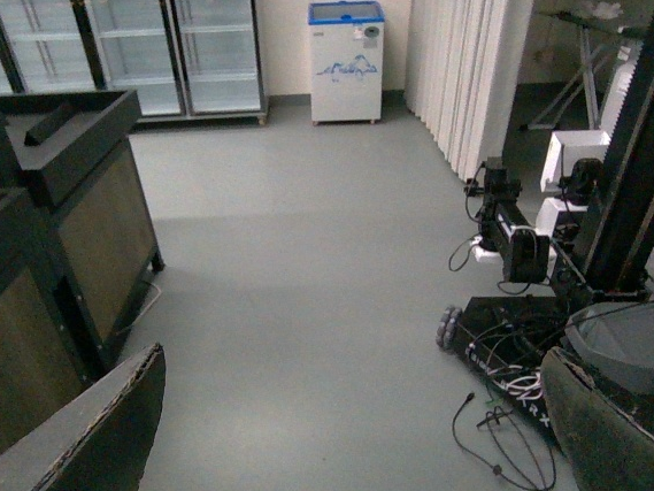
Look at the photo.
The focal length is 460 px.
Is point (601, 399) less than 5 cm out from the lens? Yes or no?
no
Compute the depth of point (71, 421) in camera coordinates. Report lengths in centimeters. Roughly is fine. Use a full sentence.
Measured from the camera, point (71, 421) is 7 cm away.
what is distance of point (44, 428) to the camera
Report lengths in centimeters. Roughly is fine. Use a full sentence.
Point (44, 428) is at a depth of 7 cm.
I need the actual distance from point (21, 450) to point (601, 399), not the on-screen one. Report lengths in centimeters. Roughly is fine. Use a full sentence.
distance from point (21, 450) to point (601, 399) is roughly 10 cm
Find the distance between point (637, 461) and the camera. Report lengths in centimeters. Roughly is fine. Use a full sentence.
Point (637, 461) has a depth from the camera of 7 cm.
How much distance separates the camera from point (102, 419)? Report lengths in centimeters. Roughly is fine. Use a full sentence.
In camera coordinates, point (102, 419) has a depth of 7 cm.
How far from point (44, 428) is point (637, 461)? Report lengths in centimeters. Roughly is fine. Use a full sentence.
The distance separating point (637, 461) and point (44, 428) is roughly 10 cm.
